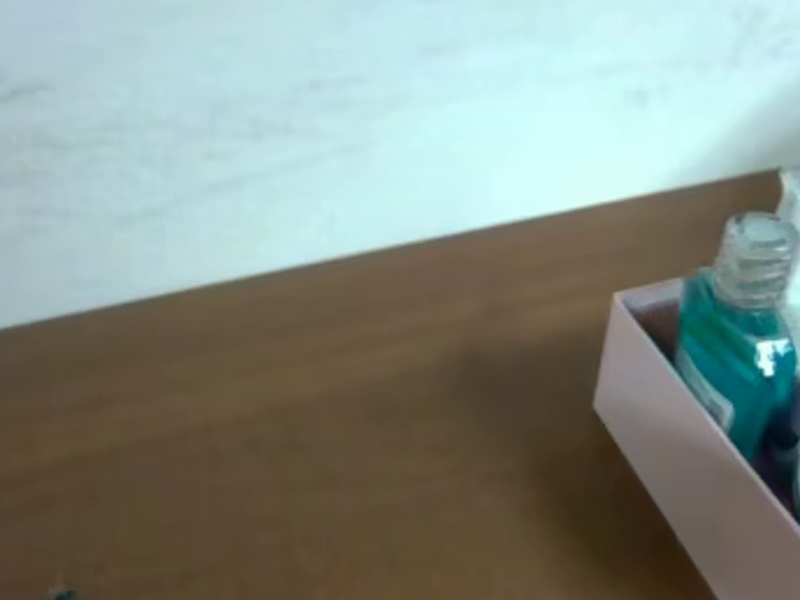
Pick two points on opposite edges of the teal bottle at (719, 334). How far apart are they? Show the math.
Actual span ≈ 5.3 cm
Edges: (681, 333), (790, 337)
Span in pixels = √((790 - 681)² + (337 - 333)²) = 109 px
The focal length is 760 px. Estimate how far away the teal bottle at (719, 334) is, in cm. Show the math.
Depth = focal length × actual span / span in pixels = 760 × 5.3 / 109 = 37.0 cm
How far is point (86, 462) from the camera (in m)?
0.466
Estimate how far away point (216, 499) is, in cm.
44.4
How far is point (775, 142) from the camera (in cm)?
71.8
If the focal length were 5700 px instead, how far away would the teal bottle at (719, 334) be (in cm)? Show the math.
Depth = focal length × actual span / span in pixels = 5700 × 5.3 / 109 = 277.2 cm
